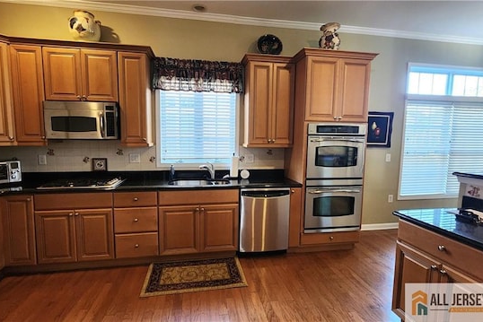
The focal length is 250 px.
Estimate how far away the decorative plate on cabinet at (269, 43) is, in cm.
322.3
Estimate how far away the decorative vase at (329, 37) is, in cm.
303.5
